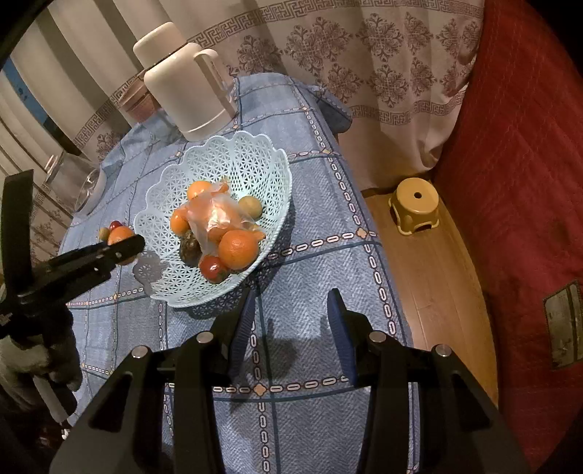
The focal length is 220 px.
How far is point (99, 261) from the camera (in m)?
0.12
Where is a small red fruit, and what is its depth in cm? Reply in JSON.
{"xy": [211, 265], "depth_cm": 21.1}
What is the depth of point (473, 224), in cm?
69.6
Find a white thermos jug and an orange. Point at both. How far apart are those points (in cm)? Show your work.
White thermos jug: at (187, 78), depth: about 27.4 cm
Orange: at (239, 245), depth: about 19.5 cm
Difference in the image plane: about 30.1 cm
Depth difference = 27.4 - 19.5 = 7.9 cm
Distance = sqrt(difference in the image plane^2 + depth difference^2) = sqrt(30.1^2 + 7.9^2) = 31.1 cm
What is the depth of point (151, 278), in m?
0.21
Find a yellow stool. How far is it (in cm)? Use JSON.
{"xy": [414, 203], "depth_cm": 81.6}
